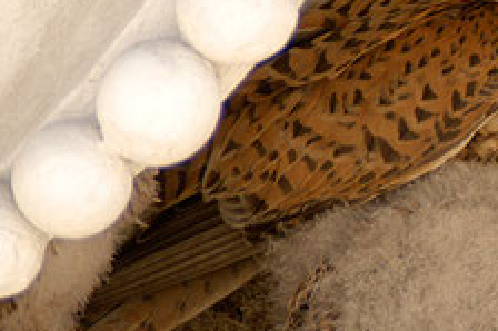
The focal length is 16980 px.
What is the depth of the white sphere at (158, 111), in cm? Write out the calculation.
Edge pixels: (158, 39), (158, 167)
True span: about 5.1 cm
Span in pixels = 167 - 39 = 128 px
Depth = focal length * true span / span in pixels = 16980 * 5.1 / 128 = 676.5 cm
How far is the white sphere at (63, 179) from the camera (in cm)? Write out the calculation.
Edge pixels: (9, 178), (133, 177)
True span: about 5.0 cm
Span in pixels = sqrt((133 - 9)^2 + (178 - 177)^2) = 124 px
Depth = focal length * true span / span in pixels = 16980 * 5.0 / 124 = 684.7 cm
